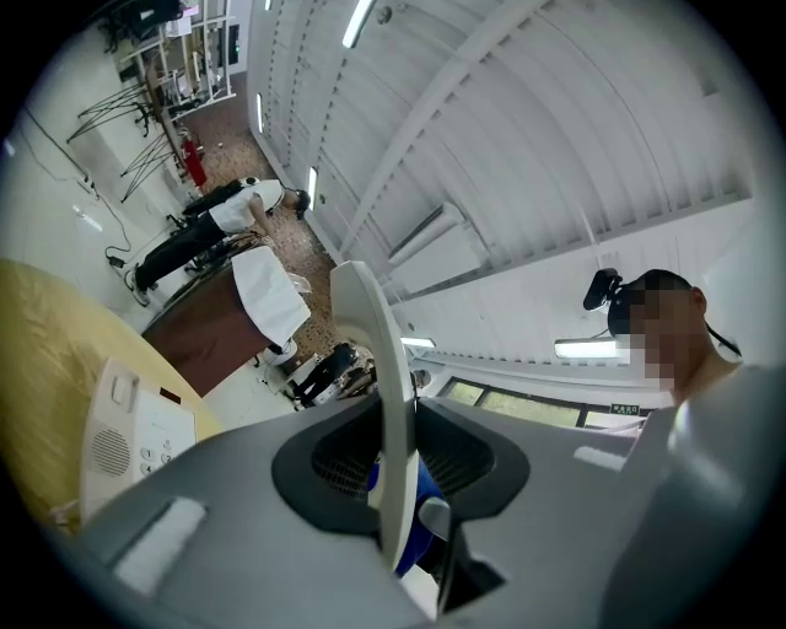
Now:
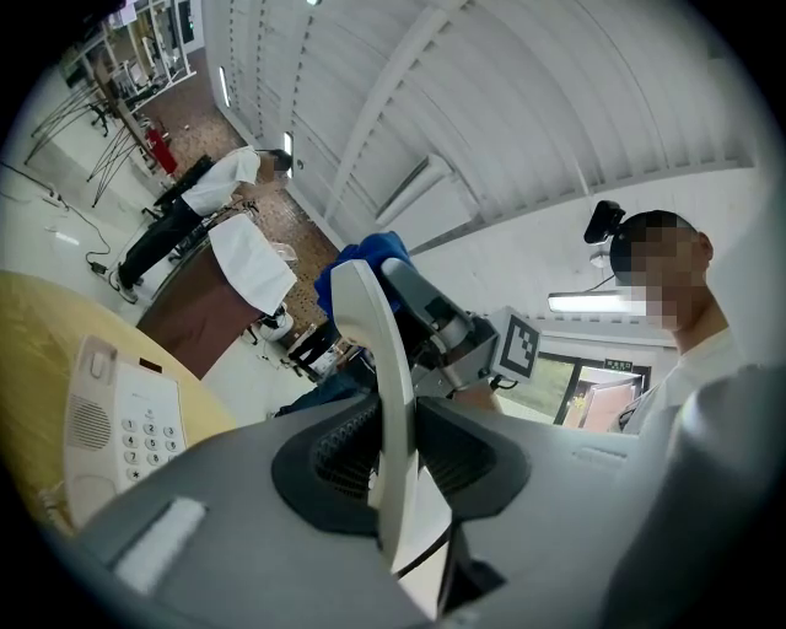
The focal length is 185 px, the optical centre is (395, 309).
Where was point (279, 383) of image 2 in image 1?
[276, 409]
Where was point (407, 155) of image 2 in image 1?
[423, 201]
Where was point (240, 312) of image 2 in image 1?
[251, 340]
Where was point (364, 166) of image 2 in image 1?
[382, 207]
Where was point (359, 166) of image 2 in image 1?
[377, 207]
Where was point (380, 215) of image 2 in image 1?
[393, 255]
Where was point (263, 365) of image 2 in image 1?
[262, 389]
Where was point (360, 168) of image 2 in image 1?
[378, 209]
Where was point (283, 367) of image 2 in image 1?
[282, 396]
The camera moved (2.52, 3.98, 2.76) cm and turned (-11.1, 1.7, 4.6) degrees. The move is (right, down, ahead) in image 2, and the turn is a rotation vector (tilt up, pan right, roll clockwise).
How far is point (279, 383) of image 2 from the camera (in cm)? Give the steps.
In image 1: (276, 409)
Lens distortion: too large to triangulate
Depth ≈ 212.2 cm
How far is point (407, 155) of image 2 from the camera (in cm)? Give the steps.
In image 1: (423, 201)
Lens distortion: too large to triangulate
Depth ≈ 181.6 cm
